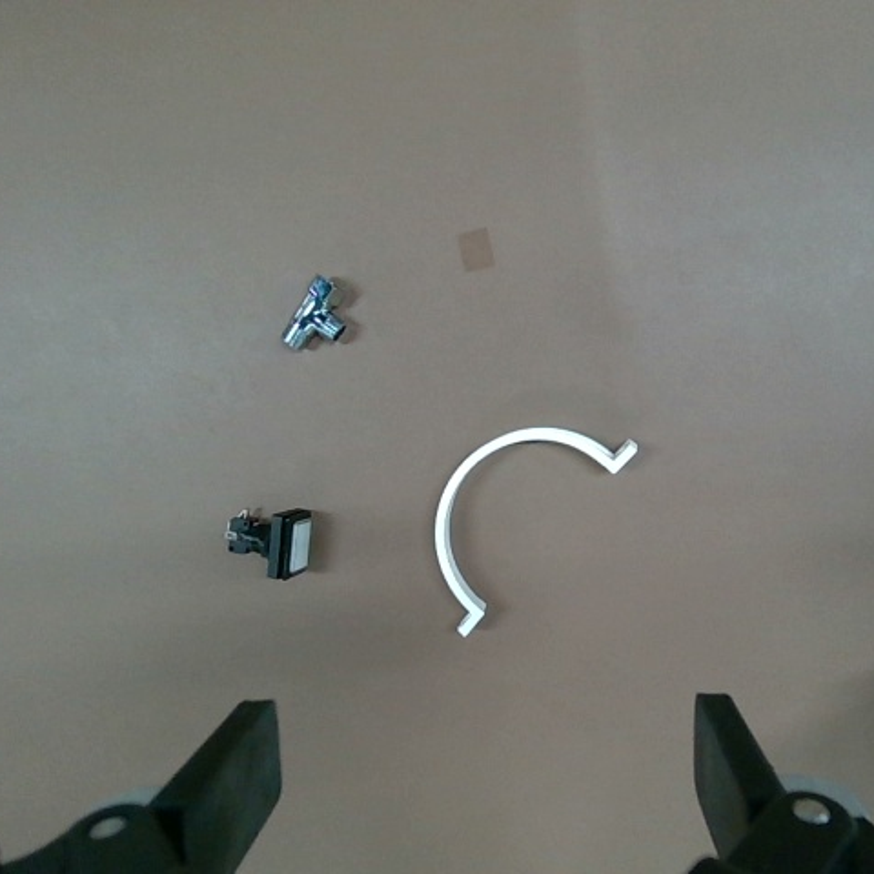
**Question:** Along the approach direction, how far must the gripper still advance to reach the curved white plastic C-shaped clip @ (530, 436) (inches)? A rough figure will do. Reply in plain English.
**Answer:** In the gripper's forward direction, the gap from the tips to the curved white plastic C-shaped clip @ (530, 436) measures 15 in.

